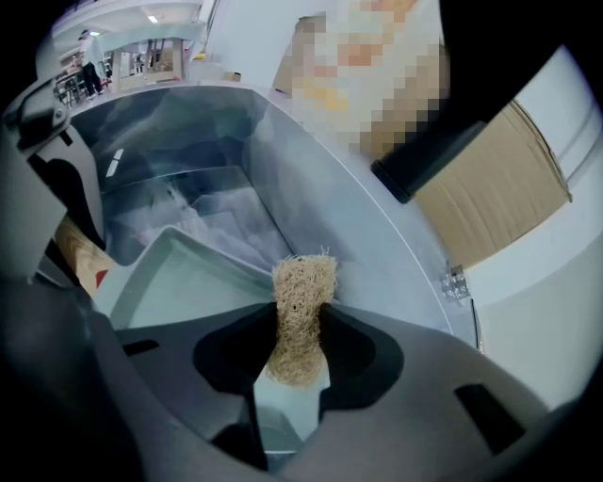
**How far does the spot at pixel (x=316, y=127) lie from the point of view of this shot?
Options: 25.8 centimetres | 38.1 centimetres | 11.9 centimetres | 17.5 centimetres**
11.9 centimetres

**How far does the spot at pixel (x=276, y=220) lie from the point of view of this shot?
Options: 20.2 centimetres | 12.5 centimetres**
20.2 centimetres

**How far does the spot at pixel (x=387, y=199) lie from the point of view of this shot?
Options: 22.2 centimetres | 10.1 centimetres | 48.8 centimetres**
10.1 centimetres

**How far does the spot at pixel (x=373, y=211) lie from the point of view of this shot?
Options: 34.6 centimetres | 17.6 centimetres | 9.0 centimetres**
9.0 centimetres

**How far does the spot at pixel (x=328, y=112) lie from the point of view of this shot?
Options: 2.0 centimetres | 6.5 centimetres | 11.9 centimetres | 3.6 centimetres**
11.9 centimetres

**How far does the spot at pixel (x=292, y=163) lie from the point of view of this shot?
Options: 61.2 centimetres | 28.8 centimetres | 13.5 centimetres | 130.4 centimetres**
13.5 centimetres

